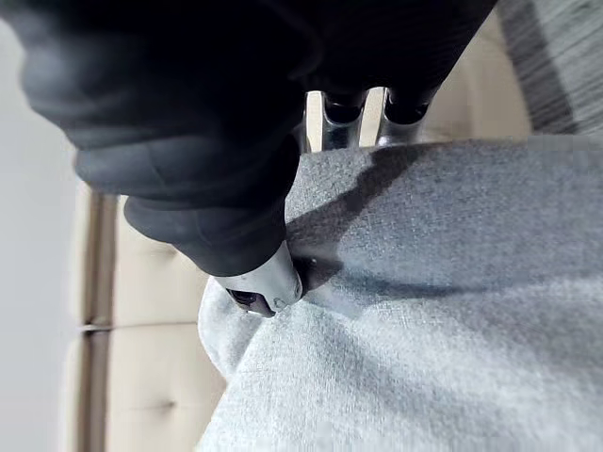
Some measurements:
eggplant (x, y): Not in the image
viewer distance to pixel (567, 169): 9.1 cm
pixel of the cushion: (423, 311)
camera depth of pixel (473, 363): 8.1 cm
